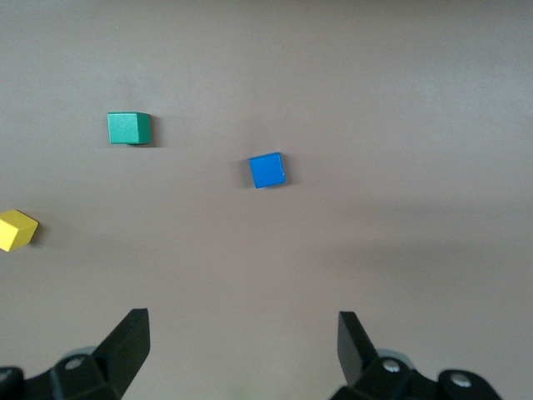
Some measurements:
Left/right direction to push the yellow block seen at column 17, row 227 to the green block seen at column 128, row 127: right.
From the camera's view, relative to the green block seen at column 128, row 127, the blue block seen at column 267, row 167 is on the right.
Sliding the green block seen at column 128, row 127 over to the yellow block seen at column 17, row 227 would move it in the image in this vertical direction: down.
